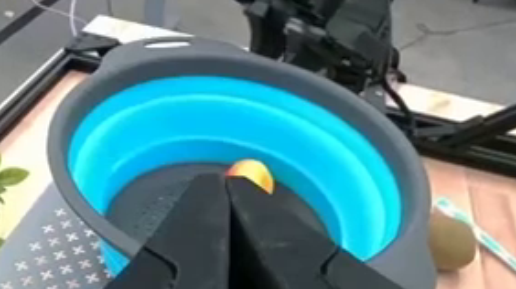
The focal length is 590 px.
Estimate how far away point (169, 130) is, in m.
0.40
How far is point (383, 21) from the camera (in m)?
0.69
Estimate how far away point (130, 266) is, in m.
0.07
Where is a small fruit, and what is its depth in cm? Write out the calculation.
Location: (449, 235)
Edge pixels: (452, 218), (452, 269)
Span in the image = 269 - 218 = 51 px
True span: about 4.8 cm
Distance from the camera = focal length * true span / span in the image = 590 * 4.8 / 51 = 55.5 cm
